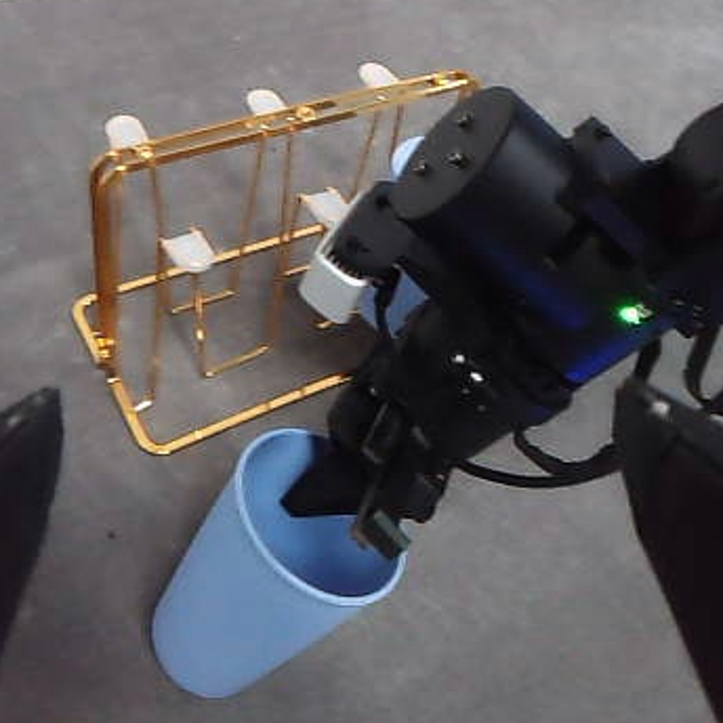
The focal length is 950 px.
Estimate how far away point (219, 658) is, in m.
0.411
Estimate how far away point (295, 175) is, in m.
0.738
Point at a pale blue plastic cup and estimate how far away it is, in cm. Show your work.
Location: (265, 579)
Endpoints: (212, 507), (307, 646)
Apparent size = sqrt((307 - 212)**2 + (646 - 507)**2) = 168 px
Real size ~ 6.7 cm
Depth = focal length * real size / apparent size = 950 * 6.7 / 168 = 37.9 cm
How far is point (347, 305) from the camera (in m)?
0.409
